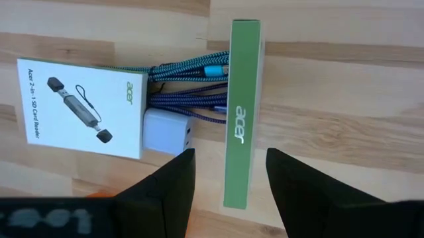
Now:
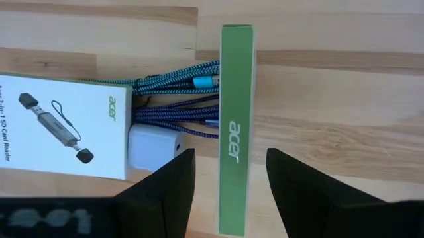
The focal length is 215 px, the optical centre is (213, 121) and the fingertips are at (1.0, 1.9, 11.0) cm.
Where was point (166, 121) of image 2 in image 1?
[178, 106]
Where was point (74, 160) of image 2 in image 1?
[95, 140]
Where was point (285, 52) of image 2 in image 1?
[292, 44]
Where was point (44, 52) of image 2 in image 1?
[66, 40]
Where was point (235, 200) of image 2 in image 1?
[238, 178]
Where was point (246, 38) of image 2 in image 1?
[254, 32]
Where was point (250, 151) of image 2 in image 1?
[254, 135]
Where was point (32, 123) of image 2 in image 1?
[59, 105]
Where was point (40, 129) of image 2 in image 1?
[65, 110]
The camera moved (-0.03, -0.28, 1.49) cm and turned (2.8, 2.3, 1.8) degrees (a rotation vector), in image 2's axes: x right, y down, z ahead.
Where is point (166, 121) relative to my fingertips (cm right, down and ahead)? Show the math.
Match in image 1: (178, 106)
Lens distortion: small
With the camera's turn undone = (178, 106) rotated by (-2.8, -2.3, -1.8) degrees = (169, 118)
Parallax in x = 169 - 166 = 3 px, too small to triangulate
Depth ≈ 20.2 cm
Right of the camera = (x - centre x) × depth / focal length = (166 - 213) × 20.2 / 215 = -4.4 cm
Down from the camera = (y - centre y) × depth / focal length = (121 - 121) × 20.2 / 215 = 0.0 cm
Offset = (right, down, depth) - fingertips = (-4.4, 0.0, 20.2) - (1.0, 1.9, 11.0) = (-5.4, -1.9, 9.2) cm
Is that point where the fingertips would close? no
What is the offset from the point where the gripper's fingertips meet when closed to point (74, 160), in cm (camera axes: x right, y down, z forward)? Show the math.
Match in image 1: (95, 140)
Lens distortion: small
With the camera's turn undone = (95, 140) rotated by (-2.8, -2.3, -1.8) degrees = (84, 155)
Parallax in x = 84 - 74 = 10 px
Pixels from centre = 84 - 213 = -129 px
Depth = (focal length × move right - pixels from centre × move ahead) / parallax = (215 × (-0.03) - (-129) × 1.49) / 10 = (-6.45 - (-192.21)) / 10 = 185.76 / 10 = 18.6 cm
Right of the camera ≈ -12.2 cm
Down from the camera ≈ 3.5 cm
Offset = (right, down, depth) - fingertips = (-12.2, 3.5, 18.6) - (1.0, 1.9, 11.0) = (-13.2, 1.6, 7.6) cm
Is that point where the fingertips would close? no
